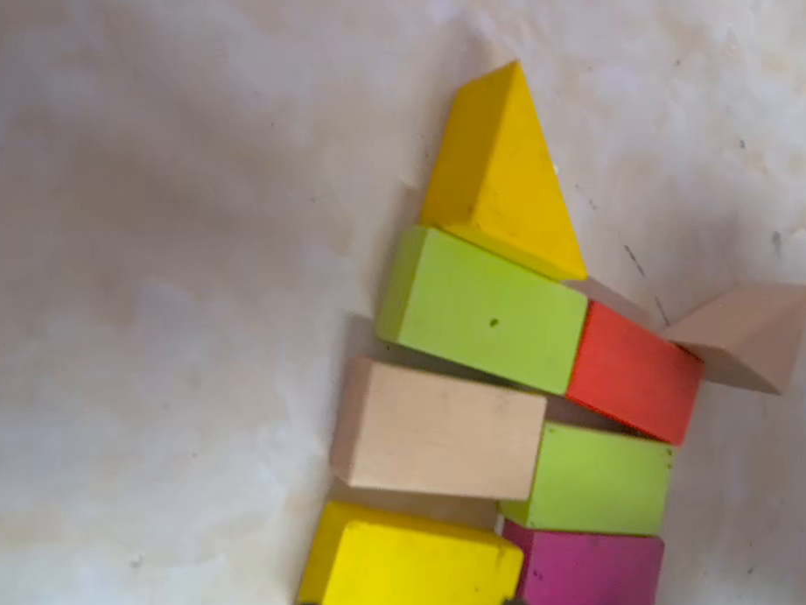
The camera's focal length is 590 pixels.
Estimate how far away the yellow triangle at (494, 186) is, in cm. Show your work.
Physical size ≈ 3.6 cm
Opposite edges: (421, 210), (554, 168)
Apparent size = sqrt((554 - 421)^2 + (210 - 168)^2) = 139 px
Distance from the camera = focal length * physical size / apparent size = 590 * 3.6 / 139 = 15.3 cm
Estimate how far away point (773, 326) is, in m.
0.202
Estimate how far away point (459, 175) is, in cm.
15.4
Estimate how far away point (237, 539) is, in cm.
14.8
